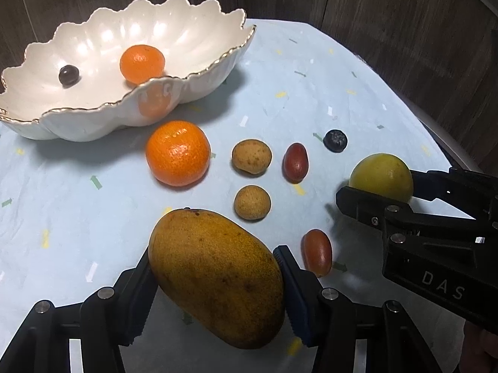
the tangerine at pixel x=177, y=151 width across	43 millimeters
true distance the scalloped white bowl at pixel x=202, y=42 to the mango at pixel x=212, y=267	265 millimeters
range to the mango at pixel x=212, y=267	88 millimeters
